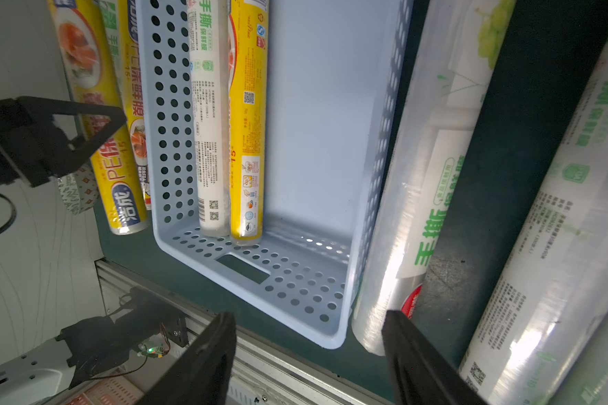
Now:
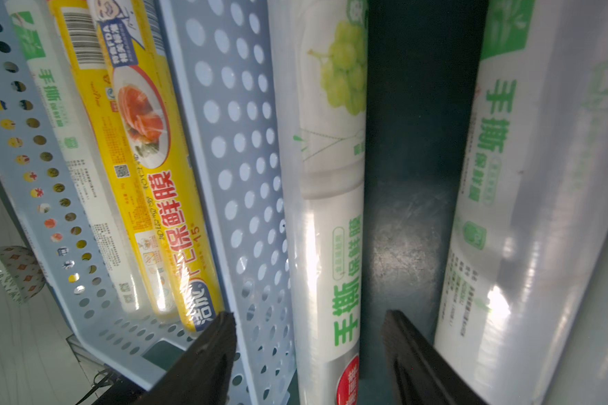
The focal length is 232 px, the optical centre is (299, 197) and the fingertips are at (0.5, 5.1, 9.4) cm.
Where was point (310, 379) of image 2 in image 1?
[378, 291]
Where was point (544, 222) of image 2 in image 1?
out of view
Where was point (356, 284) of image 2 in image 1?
[445, 216]
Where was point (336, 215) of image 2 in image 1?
[454, 147]
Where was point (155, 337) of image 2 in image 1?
[224, 250]
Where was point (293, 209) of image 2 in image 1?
[412, 138]
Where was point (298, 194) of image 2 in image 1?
[424, 125]
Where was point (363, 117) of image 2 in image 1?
[491, 73]
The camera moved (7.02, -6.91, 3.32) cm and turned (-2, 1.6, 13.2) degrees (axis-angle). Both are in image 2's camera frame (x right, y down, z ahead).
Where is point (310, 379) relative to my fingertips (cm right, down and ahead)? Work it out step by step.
Match in image 1: (378, 291)
Lens distortion: small
With the camera's turn undone = (378, 291) rotated by (2, -1.6, -13.2) degrees = (388, 262)
Disparity in y = 262 − 379 = -117 px
Pixels from centre = 262 − 197 = 65 px
Depth = (focal length × move down − pixels from centre × move ahead) ÷ disparity = (232 × (-6.91) − 65 × 3.32) ÷ (-117) = (-1603.12 − 215.8) ÷ (-117) = -1818.92 ÷ (-117) = 15.5 cm
Right of the camera ≈ 0.7 cm
Down from the camera ≈ 11.3 cm
Offset = (right, down, depth) − fingertips = (0.7, 11.3, 15.5) − (0.5, 5.1, 9.4) = (0.2, 6.2, 6.1) cm
Would closing now pinch that exact spot? no
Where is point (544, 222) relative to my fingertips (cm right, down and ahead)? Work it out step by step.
Match in image 1: out of view, so can't triangulate
Depth ≈ 8.5 cm
Right of the camera = (x − centre x) × depth ÷ focal length = (544 − 299) × 8.5 ÷ 232 = 9.0 cm
Down from the camera = (y − centre y) × depth ÷ focal length = (222 − 197) × 8.5 ÷ 232 = 0.9 cm
Offset = (right, down, depth) − fingertips = (9.0, 0.9, 8.5) − (0.5, 5.1, 9.4) = (8.5, -4.2, -0.9) cm
Would closing now pinch that exact spot? no
